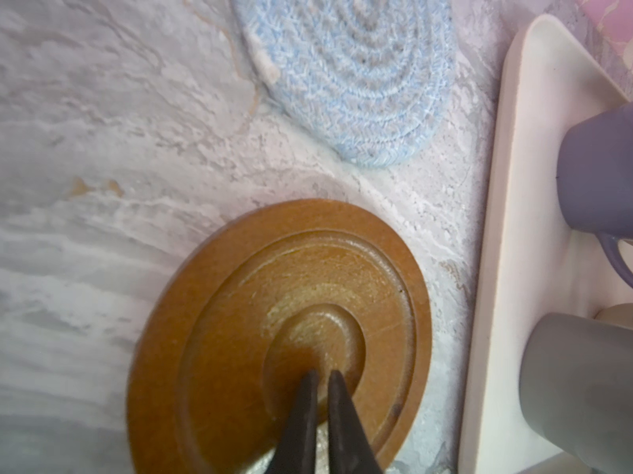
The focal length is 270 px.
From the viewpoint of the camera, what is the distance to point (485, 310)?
13.5cm

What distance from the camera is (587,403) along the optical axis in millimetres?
140

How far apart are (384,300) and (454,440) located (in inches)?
4.01

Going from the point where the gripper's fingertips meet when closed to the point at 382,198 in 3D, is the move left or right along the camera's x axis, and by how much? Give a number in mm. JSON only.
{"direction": "right", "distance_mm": 27}

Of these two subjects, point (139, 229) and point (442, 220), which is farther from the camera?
point (442, 220)

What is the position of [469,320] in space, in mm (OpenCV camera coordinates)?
(85, 43, 146)

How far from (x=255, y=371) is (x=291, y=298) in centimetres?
2.4

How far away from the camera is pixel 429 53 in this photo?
0.382 ft

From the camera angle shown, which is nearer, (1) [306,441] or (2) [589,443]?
(1) [306,441]

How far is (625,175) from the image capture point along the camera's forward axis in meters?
0.150

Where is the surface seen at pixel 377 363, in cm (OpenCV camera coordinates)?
(2.4, 4.6, 10.3)

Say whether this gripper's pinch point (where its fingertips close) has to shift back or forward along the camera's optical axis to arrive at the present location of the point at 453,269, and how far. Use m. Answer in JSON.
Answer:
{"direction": "forward", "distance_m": 0.044}

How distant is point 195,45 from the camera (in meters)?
0.082

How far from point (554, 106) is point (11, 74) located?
0.261m

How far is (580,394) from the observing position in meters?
0.142

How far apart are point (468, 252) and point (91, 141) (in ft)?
0.535

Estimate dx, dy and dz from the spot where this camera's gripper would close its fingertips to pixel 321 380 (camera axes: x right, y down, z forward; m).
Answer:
(0.000, -0.002, 0.001)

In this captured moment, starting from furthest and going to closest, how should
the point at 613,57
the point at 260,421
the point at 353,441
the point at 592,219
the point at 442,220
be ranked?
1. the point at 613,57
2. the point at 592,219
3. the point at 442,220
4. the point at 260,421
5. the point at 353,441

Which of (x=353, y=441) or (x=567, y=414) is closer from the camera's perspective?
(x=353, y=441)

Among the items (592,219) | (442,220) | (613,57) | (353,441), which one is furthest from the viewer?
(613,57)

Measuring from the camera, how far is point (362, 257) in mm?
98

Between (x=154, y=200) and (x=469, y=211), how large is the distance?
14.5 cm

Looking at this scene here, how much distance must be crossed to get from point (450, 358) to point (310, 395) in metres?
0.095

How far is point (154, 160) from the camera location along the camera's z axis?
3.11 inches

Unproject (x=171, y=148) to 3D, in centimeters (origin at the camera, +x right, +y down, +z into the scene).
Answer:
(-4.3, -2.5, 8.1)

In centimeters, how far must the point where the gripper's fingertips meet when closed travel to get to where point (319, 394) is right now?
0.3

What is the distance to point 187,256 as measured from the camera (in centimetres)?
8.4
